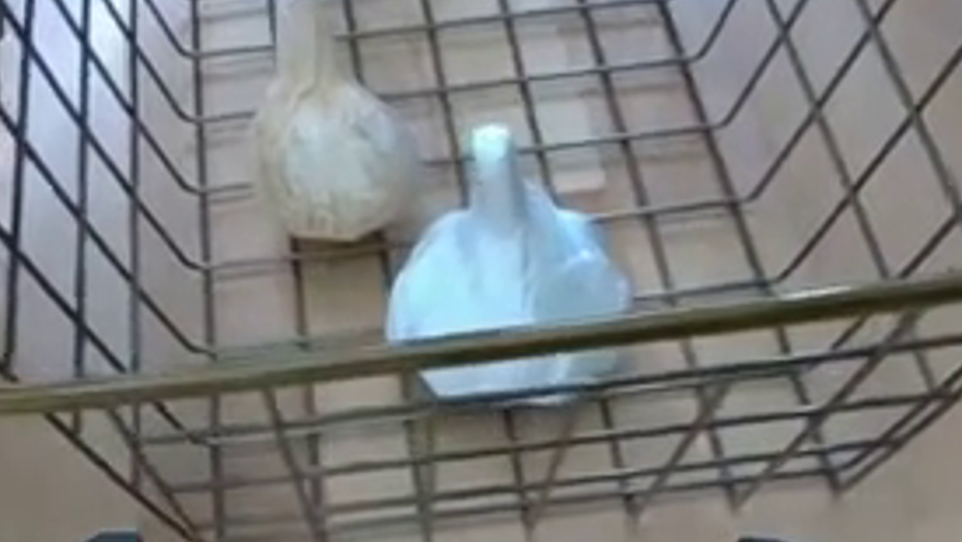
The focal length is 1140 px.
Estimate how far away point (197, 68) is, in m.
0.36
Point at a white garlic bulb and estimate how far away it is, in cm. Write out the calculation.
Location: (337, 152)
Endpoints: (256, 163), (368, 92)
Size in pixels = sqrt((368 - 256)^2 + (163 - 92)^2) = 133 px
True size ≈ 3.6 cm
Depth = focal length * true size / size in pixels = 1140 * 3.6 / 133 = 30.9 cm
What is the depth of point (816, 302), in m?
0.16
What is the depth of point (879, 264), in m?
0.30
